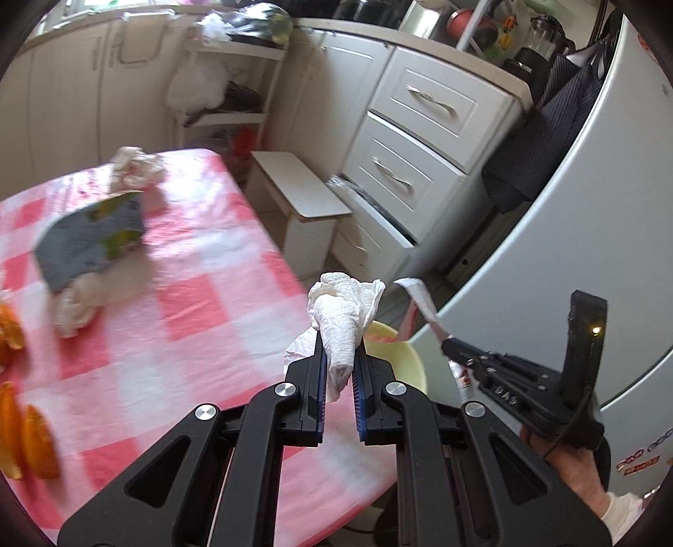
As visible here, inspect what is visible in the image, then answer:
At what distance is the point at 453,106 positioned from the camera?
43.9cm

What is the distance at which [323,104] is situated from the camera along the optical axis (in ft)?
2.35

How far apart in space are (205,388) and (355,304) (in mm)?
124

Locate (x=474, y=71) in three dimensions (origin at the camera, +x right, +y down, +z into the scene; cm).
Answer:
(29.6, -43.0, 36.5)

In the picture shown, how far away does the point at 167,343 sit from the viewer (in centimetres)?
16.0

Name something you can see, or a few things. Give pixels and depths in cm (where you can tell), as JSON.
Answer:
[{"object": "tabletop", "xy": [202, 320], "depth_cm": 18.5}, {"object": "crumpled paper towel", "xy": [343, 320], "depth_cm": 10.7}, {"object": "carton", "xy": [91, 240]}]

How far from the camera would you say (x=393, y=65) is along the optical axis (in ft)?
1.64

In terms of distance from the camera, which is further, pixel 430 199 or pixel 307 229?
pixel 307 229

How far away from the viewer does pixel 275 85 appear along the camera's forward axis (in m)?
0.82

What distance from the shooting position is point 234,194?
0.30 meters

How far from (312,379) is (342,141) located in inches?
30.00

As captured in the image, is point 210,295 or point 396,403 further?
point 210,295

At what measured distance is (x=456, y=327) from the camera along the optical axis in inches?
17.84

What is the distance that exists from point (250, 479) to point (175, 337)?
163mm

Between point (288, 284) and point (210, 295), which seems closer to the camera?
point (210, 295)

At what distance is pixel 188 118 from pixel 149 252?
70.4 cm

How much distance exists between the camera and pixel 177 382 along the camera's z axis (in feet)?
0.48

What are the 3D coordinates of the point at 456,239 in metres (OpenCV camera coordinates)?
(0.447, -0.124, 0.882)
